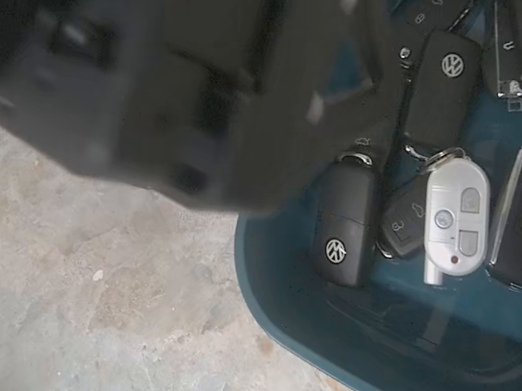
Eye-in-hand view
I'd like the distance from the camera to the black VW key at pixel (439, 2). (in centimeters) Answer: about 30.6 centimeters
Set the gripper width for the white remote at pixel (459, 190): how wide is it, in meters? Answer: about 0.031 meters
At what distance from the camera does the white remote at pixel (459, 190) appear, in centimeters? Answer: about 25.9 centimeters
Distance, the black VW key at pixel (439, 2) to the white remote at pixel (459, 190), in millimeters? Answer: about 111 millimeters
